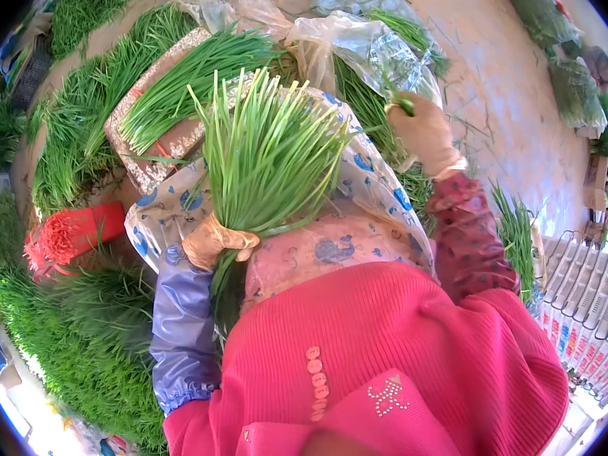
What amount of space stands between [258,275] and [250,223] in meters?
0.073

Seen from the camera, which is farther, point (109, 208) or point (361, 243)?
point (109, 208)

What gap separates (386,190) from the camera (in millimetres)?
372

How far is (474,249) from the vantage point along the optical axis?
24.8cm

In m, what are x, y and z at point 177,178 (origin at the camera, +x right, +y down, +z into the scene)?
(-0.264, -0.101, 0.429)

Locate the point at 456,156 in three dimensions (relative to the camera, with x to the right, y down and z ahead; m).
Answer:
(0.209, -0.097, 0.259)

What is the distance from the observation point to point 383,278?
0.217 meters

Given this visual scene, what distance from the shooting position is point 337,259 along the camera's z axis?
0.930 ft

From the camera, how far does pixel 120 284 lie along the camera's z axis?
58.2cm

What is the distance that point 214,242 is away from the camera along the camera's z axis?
294 mm

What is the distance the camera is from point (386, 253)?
0.963 ft

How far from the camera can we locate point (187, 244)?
0.300m

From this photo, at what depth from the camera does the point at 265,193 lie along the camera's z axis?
29.8cm

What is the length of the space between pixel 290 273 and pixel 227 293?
0.138 m

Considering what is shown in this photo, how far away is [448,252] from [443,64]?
994 millimetres

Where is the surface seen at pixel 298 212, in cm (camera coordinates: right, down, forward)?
(-0.8, -2.4, 35.2)

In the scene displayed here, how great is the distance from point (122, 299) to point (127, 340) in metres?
0.213

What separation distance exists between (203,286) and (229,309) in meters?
0.093

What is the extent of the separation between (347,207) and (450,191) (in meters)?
0.167
